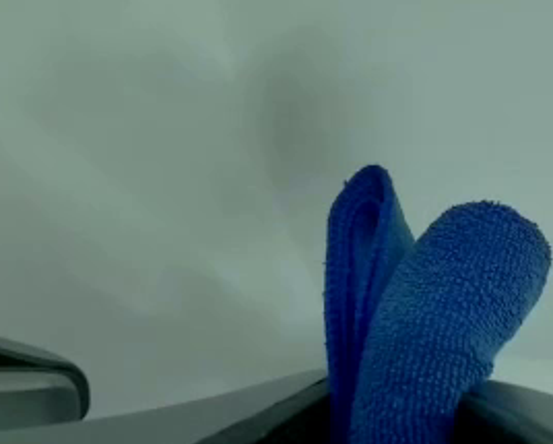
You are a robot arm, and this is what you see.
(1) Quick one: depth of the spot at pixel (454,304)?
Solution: around 7.2 cm
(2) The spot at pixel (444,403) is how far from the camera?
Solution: around 6.8 cm
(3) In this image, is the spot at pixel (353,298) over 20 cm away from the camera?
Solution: no
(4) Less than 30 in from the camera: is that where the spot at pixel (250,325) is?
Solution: yes
